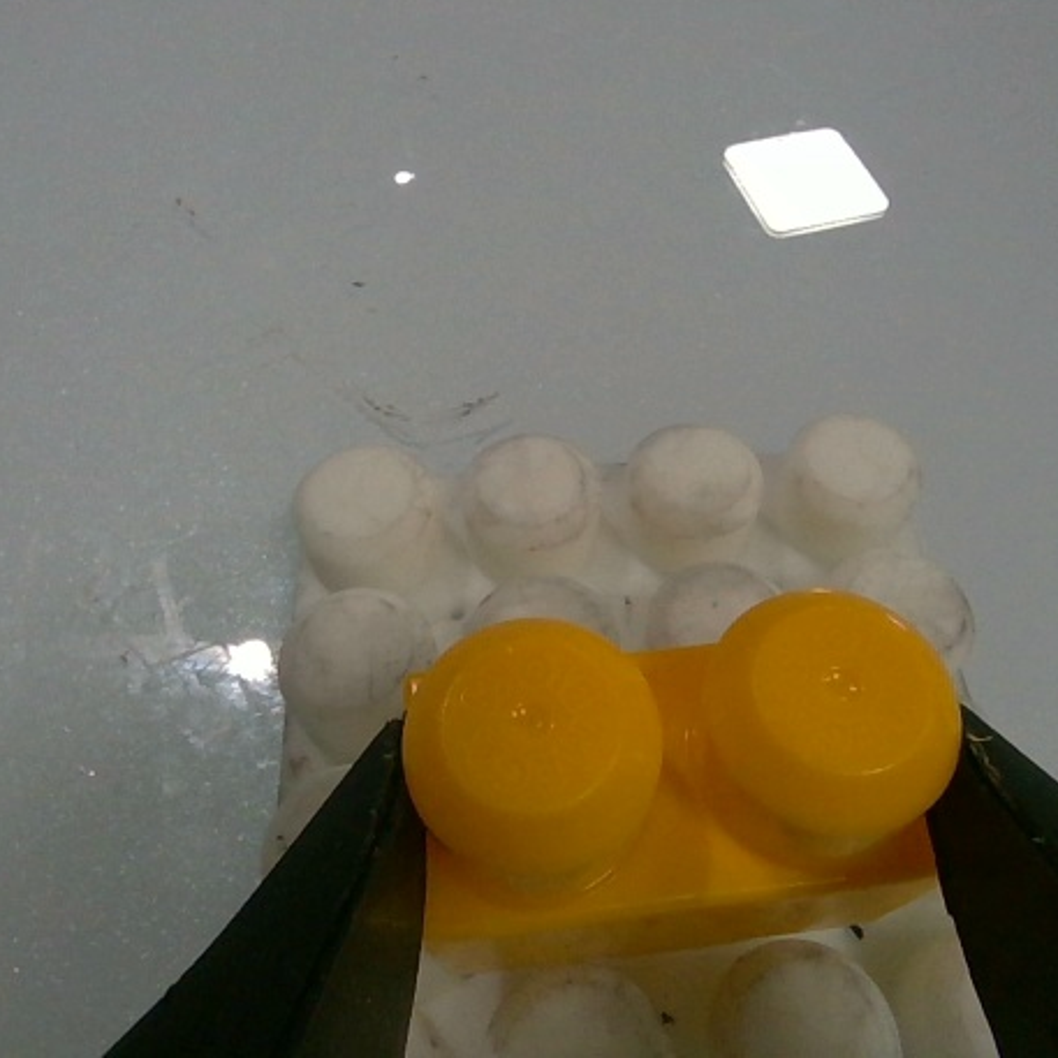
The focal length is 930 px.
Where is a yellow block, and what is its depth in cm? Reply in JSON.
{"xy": [619, 802], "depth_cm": 8.4}
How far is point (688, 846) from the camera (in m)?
0.095
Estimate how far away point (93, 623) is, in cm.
18.6
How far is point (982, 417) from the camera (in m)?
0.217
